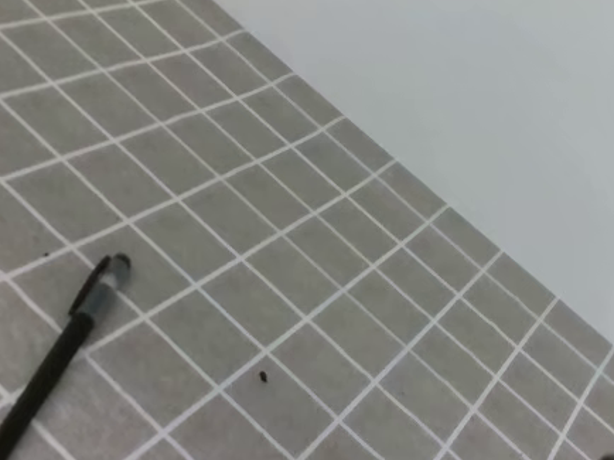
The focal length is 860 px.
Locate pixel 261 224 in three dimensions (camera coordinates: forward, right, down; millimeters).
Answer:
(479, -26, -3)

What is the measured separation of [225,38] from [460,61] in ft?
0.525

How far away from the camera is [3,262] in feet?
1.230

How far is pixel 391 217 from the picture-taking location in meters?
0.547

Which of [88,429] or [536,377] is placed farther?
[536,377]

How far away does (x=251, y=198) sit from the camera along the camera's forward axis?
491 millimetres

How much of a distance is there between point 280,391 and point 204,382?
0.039 metres

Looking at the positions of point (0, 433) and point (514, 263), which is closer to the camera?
point (0, 433)

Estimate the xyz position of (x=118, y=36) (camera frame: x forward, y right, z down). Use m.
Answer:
(0.539, -0.116, -0.118)

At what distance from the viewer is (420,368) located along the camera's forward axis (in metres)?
0.459

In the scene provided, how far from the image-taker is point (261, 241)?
1.539 ft

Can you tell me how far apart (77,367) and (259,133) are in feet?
0.752

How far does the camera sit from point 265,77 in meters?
0.587

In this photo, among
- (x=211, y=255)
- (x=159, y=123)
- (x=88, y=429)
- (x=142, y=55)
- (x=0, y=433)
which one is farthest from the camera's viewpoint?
(x=142, y=55)

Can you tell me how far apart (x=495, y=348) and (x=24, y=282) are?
272 mm

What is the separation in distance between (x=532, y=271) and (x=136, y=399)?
31.7 cm

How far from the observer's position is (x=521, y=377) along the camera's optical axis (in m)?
0.496

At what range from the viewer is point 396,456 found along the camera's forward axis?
40.5cm

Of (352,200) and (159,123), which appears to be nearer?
(159,123)

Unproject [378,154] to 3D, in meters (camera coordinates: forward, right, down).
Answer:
(0.589, 0.048, -0.051)

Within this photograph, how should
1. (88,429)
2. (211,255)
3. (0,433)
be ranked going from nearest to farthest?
1. (0,433)
2. (88,429)
3. (211,255)

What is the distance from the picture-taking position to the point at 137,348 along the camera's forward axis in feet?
1.234

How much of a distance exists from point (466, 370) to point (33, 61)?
294mm
